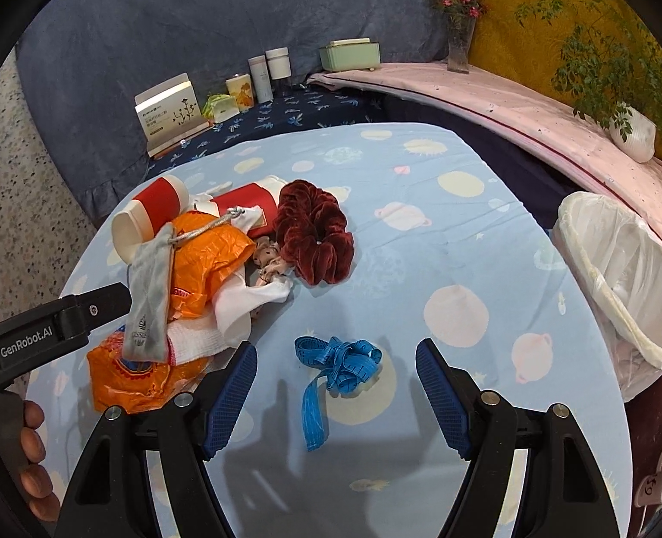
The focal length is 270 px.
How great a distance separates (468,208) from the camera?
234 mm

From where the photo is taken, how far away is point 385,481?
106mm

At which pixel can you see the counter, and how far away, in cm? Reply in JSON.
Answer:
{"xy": [443, 194], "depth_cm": 25.3}

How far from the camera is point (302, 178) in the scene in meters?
0.308

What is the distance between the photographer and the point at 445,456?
10.9cm

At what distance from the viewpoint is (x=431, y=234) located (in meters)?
0.217

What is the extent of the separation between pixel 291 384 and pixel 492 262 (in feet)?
0.576

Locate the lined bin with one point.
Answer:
(619, 263)

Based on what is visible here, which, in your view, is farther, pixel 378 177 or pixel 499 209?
pixel 378 177

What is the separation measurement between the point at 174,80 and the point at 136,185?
0.393 metres

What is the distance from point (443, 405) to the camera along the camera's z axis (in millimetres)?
79

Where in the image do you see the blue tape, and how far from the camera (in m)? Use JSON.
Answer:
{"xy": [335, 360], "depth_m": 0.136}

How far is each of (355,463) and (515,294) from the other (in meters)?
0.159

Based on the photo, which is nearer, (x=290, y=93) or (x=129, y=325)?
(x=129, y=325)

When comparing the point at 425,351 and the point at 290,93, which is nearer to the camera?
the point at 425,351

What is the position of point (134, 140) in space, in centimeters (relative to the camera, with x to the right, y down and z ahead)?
(-66.9, -44.4, 64.6)

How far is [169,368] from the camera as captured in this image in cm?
14.3

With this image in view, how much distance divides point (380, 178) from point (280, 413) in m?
0.251

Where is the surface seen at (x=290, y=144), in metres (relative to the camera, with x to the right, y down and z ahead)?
(-0.065, -0.197, 0.388)

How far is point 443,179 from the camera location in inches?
10.69
